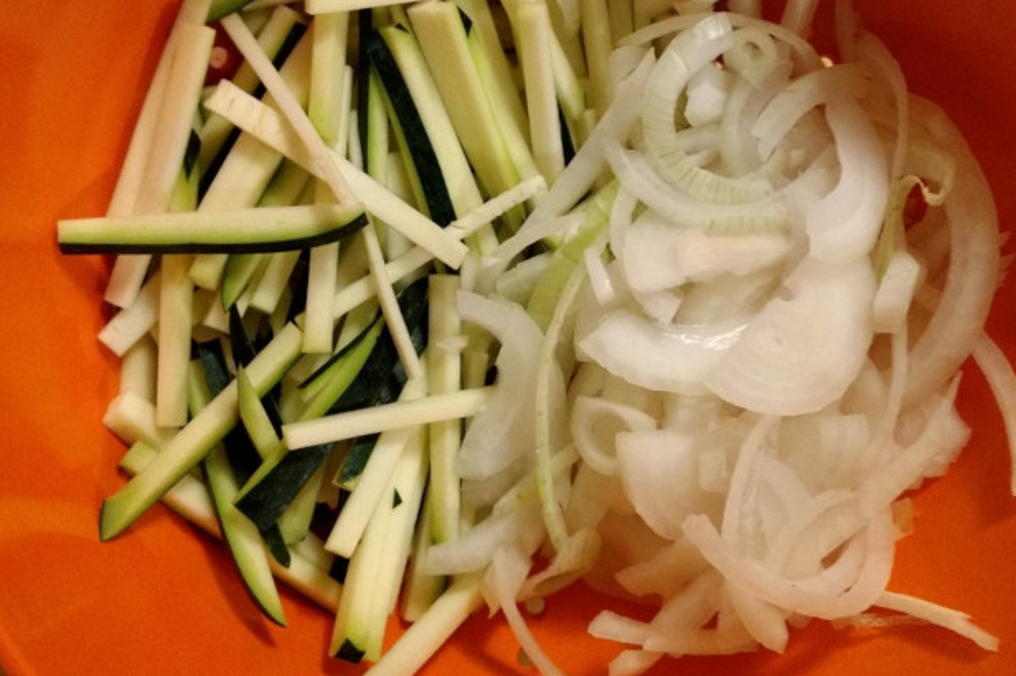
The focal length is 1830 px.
Give me a length estimate for the julienned zucchini seen at x=213, y=230. [inches]

2.4

Grasp planning: width of the white vegetable stick seen at x=165, y=144 (inches)?

0.3

Planning a pinch grasp on the julienned zucchini seen at x=213, y=230: how wide is it (inches)?

0.3

Estimate how far from the lens the sliced white onion seen at x=512, y=391 is. [inches]

14.6

How far is the julienned zucchini seen at x=213, y=230 away from the pile of vegetables seen at x=545, y=259 (inches)?

2.7

